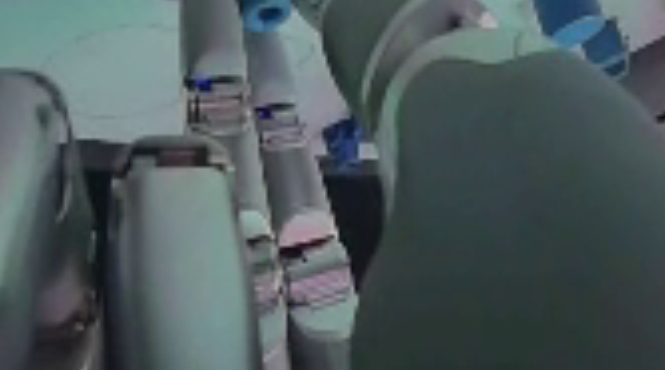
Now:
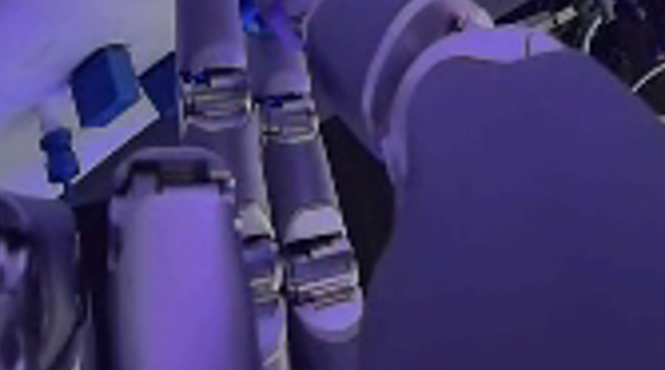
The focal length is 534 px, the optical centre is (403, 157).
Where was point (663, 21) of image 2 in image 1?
out of view
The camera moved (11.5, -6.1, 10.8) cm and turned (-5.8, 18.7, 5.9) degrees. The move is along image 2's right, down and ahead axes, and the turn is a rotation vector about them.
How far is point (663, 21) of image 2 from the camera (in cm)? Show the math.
Match in image 1: out of view, so can't triangulate
Depth ≈ 72.5 cm
